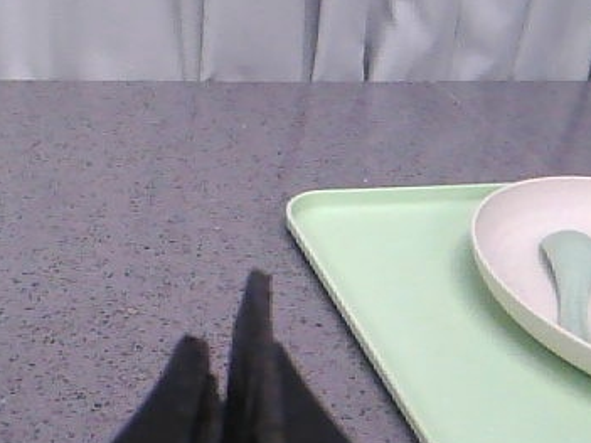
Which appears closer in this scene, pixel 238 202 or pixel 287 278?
pixel 287 278

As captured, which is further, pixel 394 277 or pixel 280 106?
pixel 280 106

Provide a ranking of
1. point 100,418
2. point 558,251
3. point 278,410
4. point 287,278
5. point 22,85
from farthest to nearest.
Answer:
point 22,85
point 558,251
point 287,278
point 100,418
point 278,410

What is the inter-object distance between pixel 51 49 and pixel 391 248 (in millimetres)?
357

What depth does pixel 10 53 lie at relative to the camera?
68.0 cm

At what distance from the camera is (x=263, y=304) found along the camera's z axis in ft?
0.413

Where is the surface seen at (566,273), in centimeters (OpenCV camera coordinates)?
(15.6, 3.0, 49.2)

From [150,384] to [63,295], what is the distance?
0.084 m

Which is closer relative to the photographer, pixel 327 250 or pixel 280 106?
pixel 327 250

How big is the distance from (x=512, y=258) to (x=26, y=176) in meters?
0.317

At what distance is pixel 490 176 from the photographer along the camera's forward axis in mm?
643

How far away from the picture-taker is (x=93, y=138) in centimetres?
60.9

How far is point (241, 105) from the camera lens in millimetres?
706

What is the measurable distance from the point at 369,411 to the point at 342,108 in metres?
0.393

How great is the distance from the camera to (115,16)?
2.269ft

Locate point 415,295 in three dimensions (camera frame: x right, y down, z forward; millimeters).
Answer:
(68, 42, 475)

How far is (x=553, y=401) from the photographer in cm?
41.1

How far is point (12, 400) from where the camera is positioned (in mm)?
360

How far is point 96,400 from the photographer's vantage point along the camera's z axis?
1.207 ft

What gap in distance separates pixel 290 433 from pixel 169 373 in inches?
1.00

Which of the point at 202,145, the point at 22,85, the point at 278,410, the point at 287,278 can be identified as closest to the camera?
the point at 278,410

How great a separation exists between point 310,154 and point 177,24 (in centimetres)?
18.2

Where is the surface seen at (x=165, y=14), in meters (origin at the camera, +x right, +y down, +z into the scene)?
(-0.112, -0.179, 0.705)
